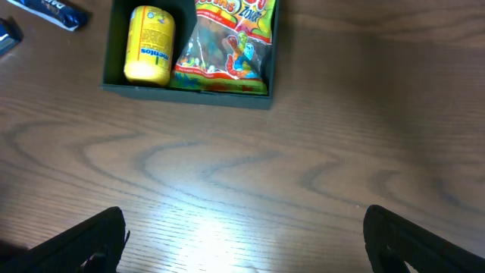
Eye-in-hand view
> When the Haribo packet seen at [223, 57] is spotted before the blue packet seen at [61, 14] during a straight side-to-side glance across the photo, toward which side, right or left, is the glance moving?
left
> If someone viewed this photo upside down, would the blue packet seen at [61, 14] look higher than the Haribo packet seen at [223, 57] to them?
no
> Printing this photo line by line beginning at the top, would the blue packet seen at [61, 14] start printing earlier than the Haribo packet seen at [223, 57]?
yes
